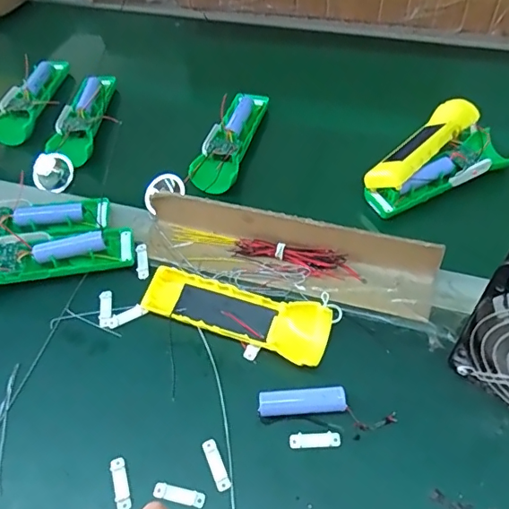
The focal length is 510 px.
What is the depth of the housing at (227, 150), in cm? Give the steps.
Edge pixels: (259, 95), (202, 192)
True size ≈ 12.9 cm
Size in pixels = √((259 - 202)² + (192 - 95)²) = 113 px
Depth = focal length × true size / size in pixels = 510 × 12.9 / 113 = 58.2 cm
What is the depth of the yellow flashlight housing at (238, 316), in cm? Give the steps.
Edge pixels: (151, 278), (328, 342)
True size ≈ 16.1 cm
Size in pixels = √((328 - 151)² + (342 - 278)²) = 188 px
Depth = focal length × true size / size in pixels = 510 × 16.1 / 188 = 43.7 cm
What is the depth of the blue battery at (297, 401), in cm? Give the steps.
Edge pixels: (258, 405), (345, 398)
True size ≈ 6.7 cm
Size in pixels = √((345 - 258)² + (405 - 398)²) = 87 px
Depth = focal length × true size / size in pixels = 510 × 6.7 / 87 = 39.3 cm
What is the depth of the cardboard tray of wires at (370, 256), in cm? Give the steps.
Edge pixels: (150, 227), (435, 284)
True size ≈ 26.4 cm
Size in pixels = √((435 - 150)² + (284 - 227)²) = 291 px
Depth = focal length × true size / size in pixels = 510 × 26.4 / 291 = 46.3 cm
